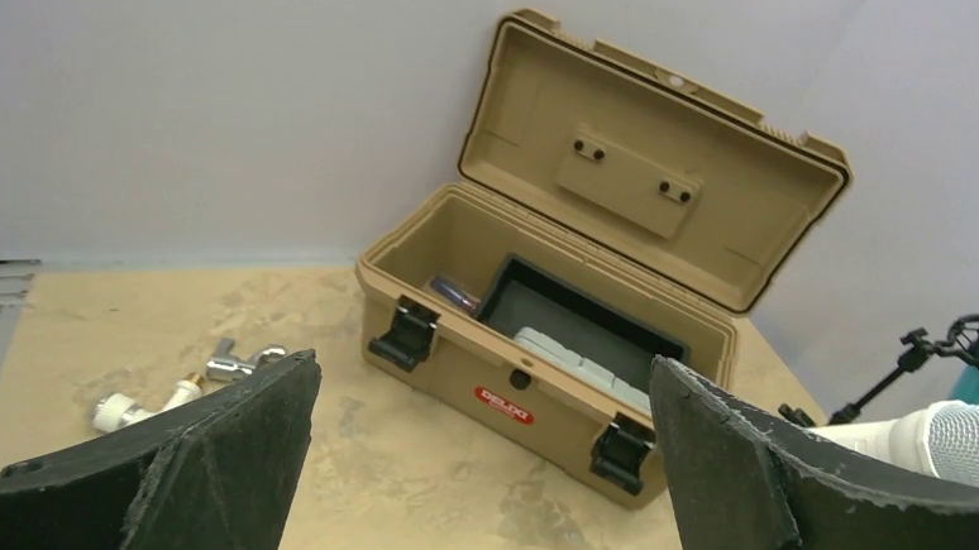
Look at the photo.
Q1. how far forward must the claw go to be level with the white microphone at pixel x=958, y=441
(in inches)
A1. ~1.0 inches.

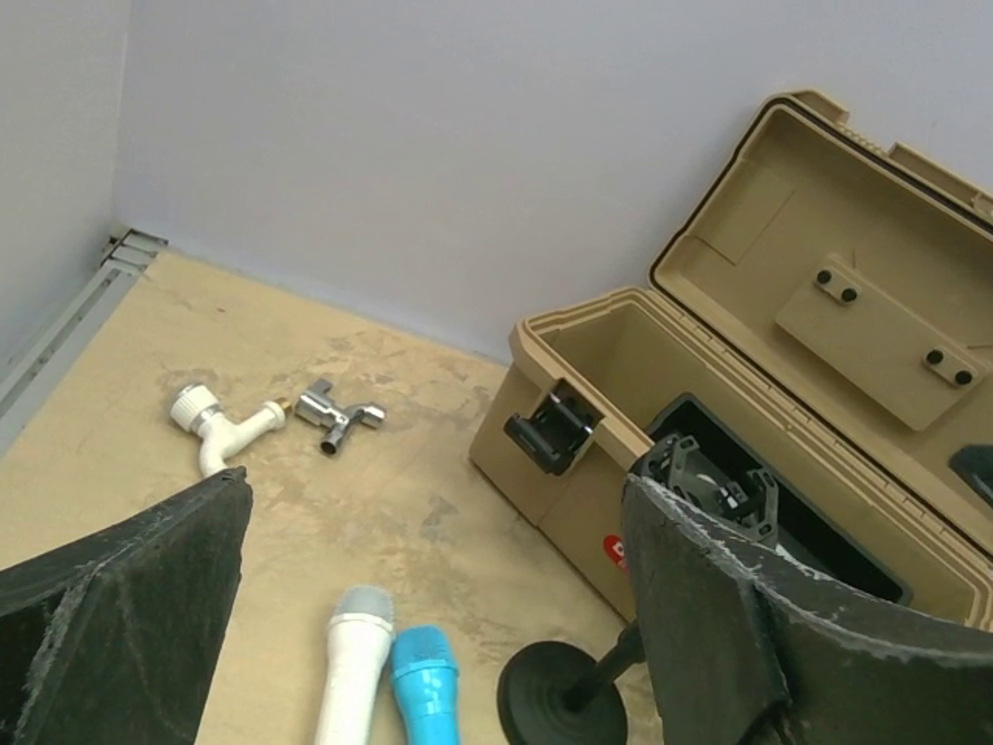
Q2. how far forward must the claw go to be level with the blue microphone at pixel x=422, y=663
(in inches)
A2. ~3.1 inches.

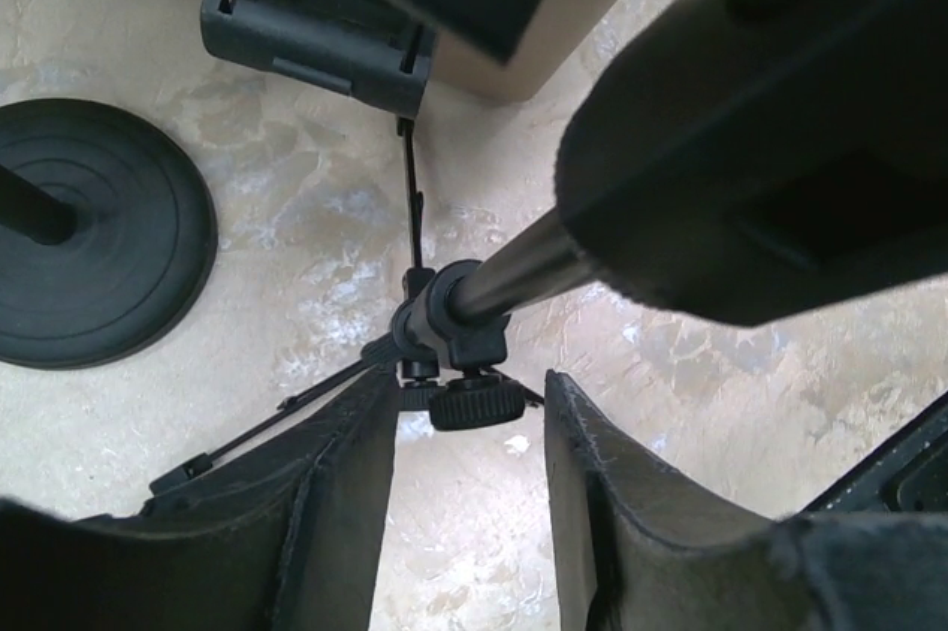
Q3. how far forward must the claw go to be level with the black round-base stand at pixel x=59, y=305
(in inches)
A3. ~2.9 inches.

